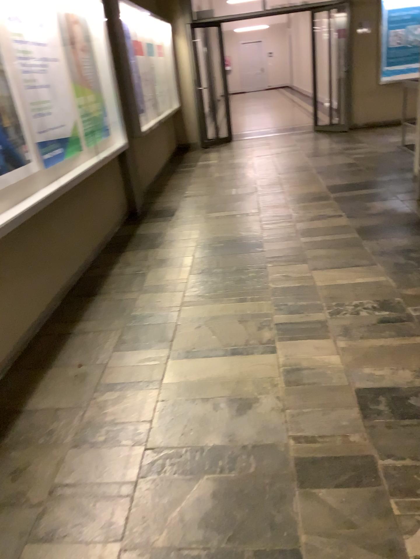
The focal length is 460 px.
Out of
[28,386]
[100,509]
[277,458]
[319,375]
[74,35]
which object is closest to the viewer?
[100,509]

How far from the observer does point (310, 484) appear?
1.64 meters

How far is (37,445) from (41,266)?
1.31 meters

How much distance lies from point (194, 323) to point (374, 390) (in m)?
1.13

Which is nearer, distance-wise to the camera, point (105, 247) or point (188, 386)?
point (188, 386)

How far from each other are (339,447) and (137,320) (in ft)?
4.99

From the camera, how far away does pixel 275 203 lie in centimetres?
490

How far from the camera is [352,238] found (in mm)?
3793

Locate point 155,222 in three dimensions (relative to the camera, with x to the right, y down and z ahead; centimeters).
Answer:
(-55, -52, 478)

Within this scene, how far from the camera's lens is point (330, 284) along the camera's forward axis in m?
3.07

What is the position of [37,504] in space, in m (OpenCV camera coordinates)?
(-0.63, 0.85, 1.70)

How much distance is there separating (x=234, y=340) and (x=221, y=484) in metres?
0.98

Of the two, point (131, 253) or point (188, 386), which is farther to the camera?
point (131, 253)

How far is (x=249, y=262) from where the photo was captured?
11.7 ft

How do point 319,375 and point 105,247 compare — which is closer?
point 319,375

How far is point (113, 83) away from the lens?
472cm

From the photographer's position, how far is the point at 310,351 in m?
2.40

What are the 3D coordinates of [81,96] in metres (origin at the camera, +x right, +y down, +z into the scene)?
(-1.04, -1.45, 3.78)

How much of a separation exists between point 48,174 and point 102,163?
1.05 metres

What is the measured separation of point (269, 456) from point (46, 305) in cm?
181

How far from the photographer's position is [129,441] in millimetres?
1943

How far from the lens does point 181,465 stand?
179cm

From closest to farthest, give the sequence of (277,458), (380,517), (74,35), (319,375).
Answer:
(380,517)
(277,458)
(319,375)
(74,35)
